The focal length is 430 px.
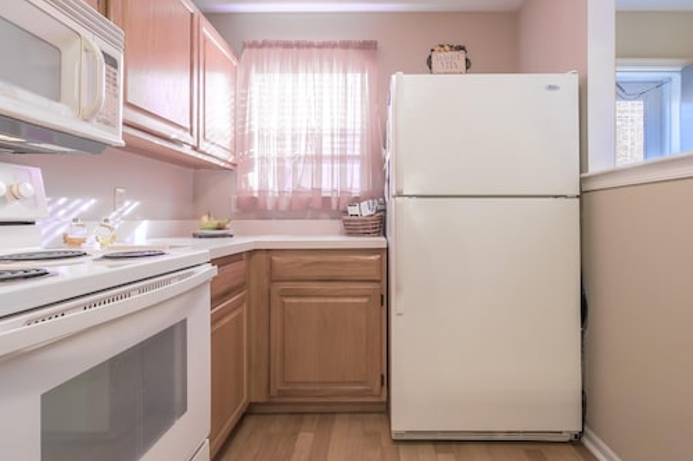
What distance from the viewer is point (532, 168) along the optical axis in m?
1.82

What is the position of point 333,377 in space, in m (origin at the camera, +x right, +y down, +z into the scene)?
(-0.06, 0.73, 2.18)

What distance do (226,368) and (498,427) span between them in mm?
1203

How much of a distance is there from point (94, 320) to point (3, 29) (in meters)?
0.67

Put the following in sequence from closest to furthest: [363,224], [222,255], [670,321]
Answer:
[670,321] < [222,255] < [363,224]

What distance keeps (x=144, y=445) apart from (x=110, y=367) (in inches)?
8.6

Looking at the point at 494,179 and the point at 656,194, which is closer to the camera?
the point at 656,194

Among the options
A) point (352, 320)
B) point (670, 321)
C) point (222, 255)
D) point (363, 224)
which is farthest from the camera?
point (363, 224)

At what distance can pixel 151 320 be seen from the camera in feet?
3.10

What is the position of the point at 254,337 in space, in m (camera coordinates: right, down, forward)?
(-0.46, 0.53, 2.19)

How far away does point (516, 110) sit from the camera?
5.98 feet

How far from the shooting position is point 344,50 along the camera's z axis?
107 inches

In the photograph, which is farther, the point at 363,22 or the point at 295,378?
the point at 363,22

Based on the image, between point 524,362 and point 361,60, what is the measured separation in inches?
79.3

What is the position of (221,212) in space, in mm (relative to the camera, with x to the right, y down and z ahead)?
(-819, -123, 2861)

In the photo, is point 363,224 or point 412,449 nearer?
point 412,449

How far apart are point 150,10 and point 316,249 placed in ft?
4.08

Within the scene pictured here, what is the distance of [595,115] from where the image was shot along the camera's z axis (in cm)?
182

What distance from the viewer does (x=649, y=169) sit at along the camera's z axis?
55.7 inches

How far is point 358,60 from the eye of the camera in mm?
2716

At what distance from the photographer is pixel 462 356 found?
6.13 feet

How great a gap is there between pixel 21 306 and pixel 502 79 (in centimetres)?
183

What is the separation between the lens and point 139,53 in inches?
61.8
